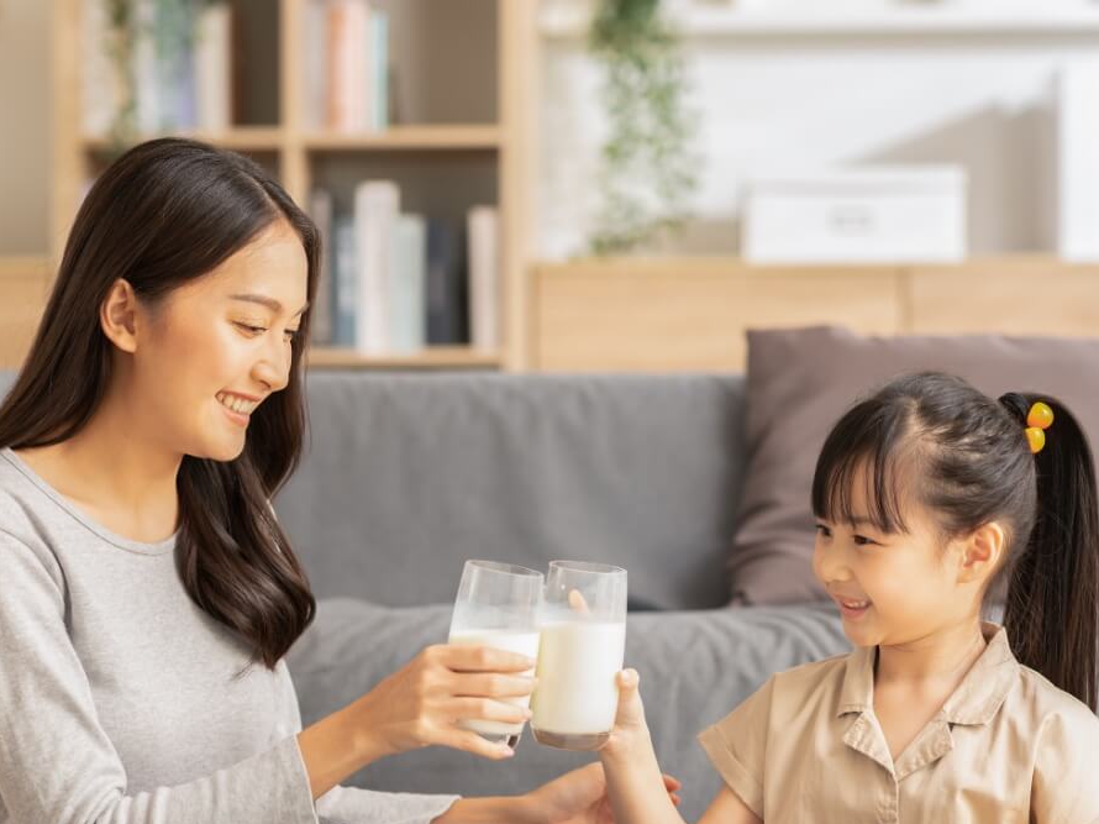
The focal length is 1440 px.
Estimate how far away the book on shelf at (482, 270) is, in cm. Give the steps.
Edge pixels: (482, 205), (482, 351)
Real span ≈ 35.2 cm
Span in the image = 351 - 205 = 146 px
Distance = focal length × real span / span in the image = 1440 × 35.2 / 146 = 347.2 cm
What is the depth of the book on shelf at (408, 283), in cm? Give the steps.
Edge pixels: (409, 213), (407, 353)
Real span ≈ 33.9 cm
Span in the image = √((409 - 407)² + (353 - 213)²) = 140 px
Distance = focal length × real span / span in the image = 1440 × 33.9 / 140 = 348.7 cm
